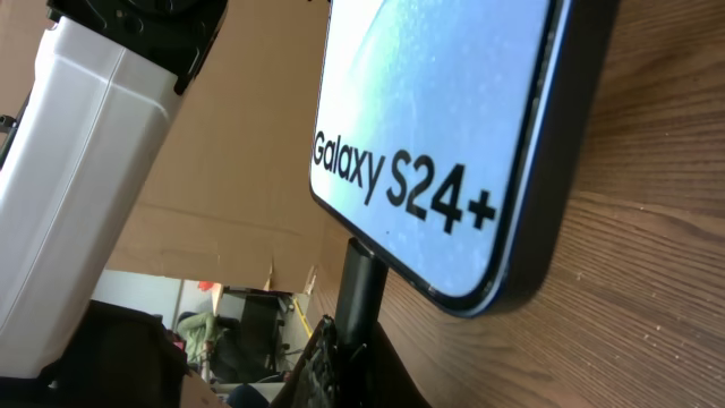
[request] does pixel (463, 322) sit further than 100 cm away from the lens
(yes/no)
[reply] no
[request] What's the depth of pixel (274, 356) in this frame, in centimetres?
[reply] ~353.8 cm
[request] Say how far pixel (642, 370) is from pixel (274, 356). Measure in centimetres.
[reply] ~369.1 cm
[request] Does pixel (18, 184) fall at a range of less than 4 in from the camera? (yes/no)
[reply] no
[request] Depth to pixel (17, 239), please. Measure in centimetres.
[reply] ~17.1 cm
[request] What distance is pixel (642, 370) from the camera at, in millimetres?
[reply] ~264 mm
